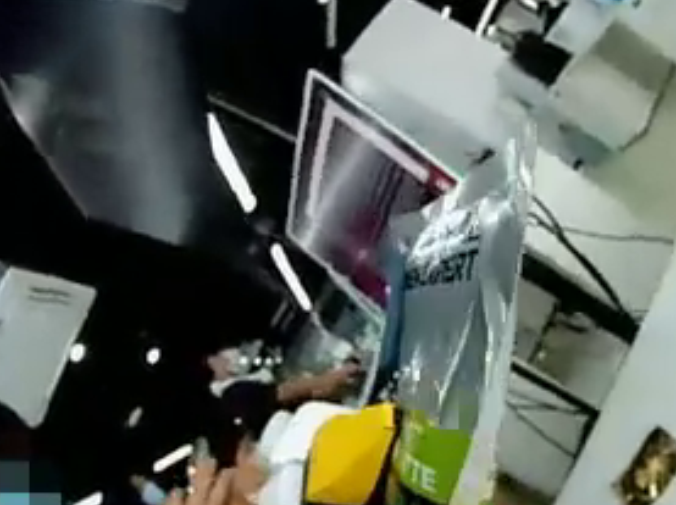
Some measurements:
Q: Depth check: is the monitor at (355,201) in front of the point at (569,101) from the camera's point of view?
Options: Yes | No
A: Yes
Q: Is the gap between the camera and the point at (525,386) smaller than 7 ft?
Options: No | Yes
A: Yes
Q: Estimate how far from the lens the point at (123,123) is.
Options: 1 ft | 2 ft
A: 2 ft
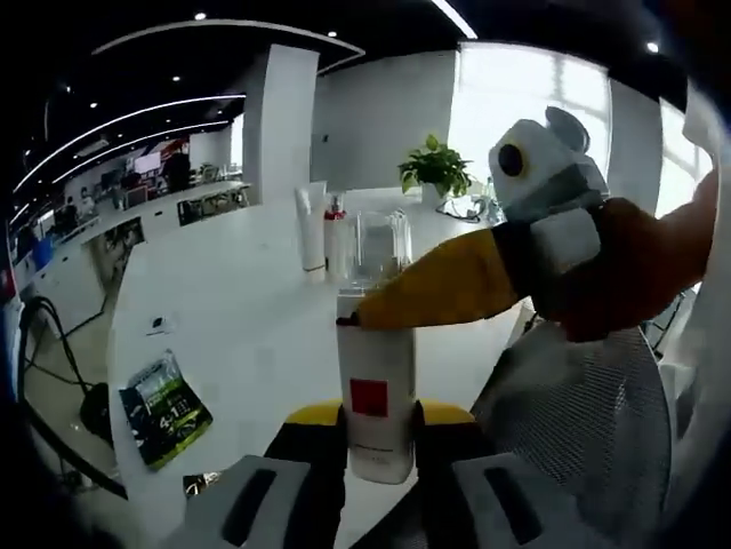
Q: Depth check: is the point at (331,104) in front of the desk at (246,332) from the camera's point of view?
Options: No | Yes
A: No
Q: Is the gap between the camera and the point at (214,122) smaller than 30 ft?
Options: Yes | No
A: Yes
Q: Estimate how far from the lens the point at (305,108) is.
Options: 2 ft | 13 ft | 4 ft | 7 ft
A: 7 ft
